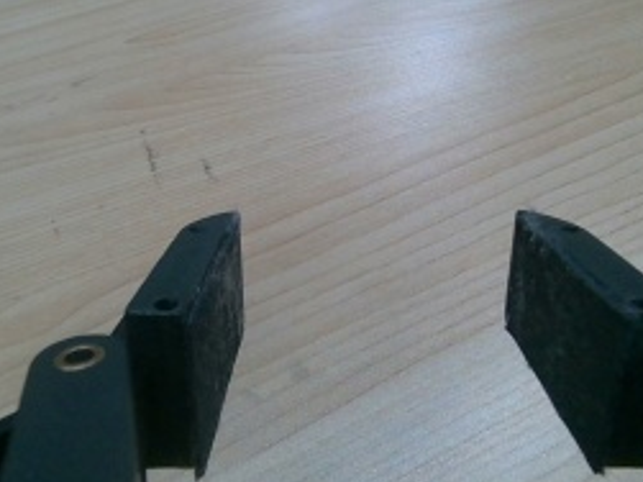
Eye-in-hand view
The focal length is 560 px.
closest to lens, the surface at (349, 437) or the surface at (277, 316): The surface at (349, 437).
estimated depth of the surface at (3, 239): 208 millimeters.
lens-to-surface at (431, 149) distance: 228 millimeters.
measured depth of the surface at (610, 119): 235 millimeters.
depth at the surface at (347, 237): 202 millimeters.
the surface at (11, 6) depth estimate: 326 millimeters.
